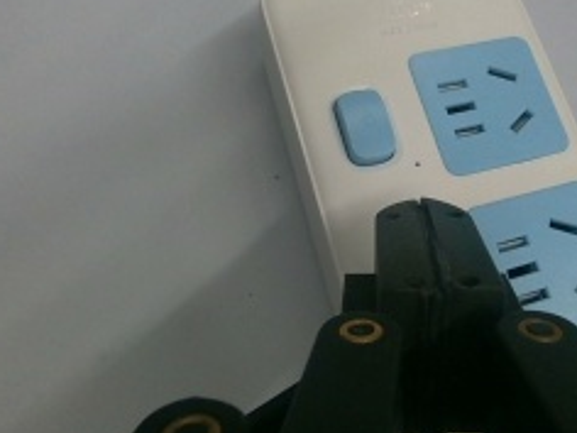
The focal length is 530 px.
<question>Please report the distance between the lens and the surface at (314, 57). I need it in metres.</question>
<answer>around 0.131 m</answer>
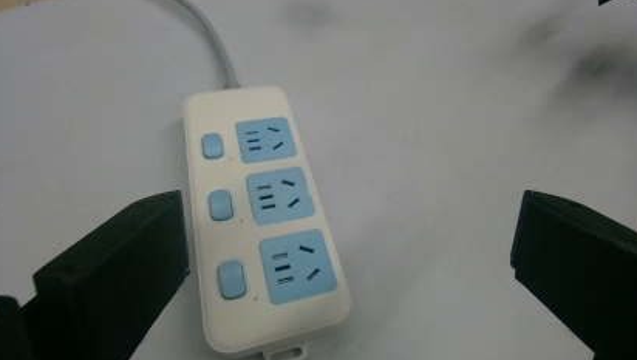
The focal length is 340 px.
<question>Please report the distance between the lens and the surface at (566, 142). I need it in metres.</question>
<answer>around 0.286 m</answer>
